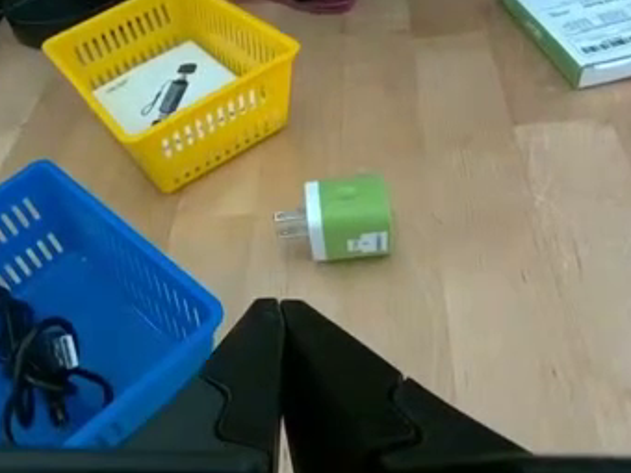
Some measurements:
**Question:** How far away from the viewer does the spot at (411, 164) sit?
**Answer:** 13.5 inches from the camera.

**Question:** How far does the camera sit from the spot at (82, 325)?
**Answer:** Depth: 11.3 inches.

**Question:** What's the camera depth reading for the spot at (572, 108)?
**Answer:** Somewhere near 14.1 inches.

**Question:** Figure out whether the spot at (180, 405) or the spot at (557, 23) is nearer the camera.
**Answer:** The spot at (180, 405), by the look of it.

**Question:** which one closer to camera, the spot at (611, 69) or the spot at (414, 253)?
**Answer:** The spot at (414, 253) is closer to the camera.

**Question:** How far is the spot at (611, 69) to the spot at (572, 108)?
**Answer:** About 1.2 inches, straight-line.

**Question:** Tell me the distance between the spot at (414, 253) and the spot at (557, 23).
**Answer:** 7.4 inches or so.

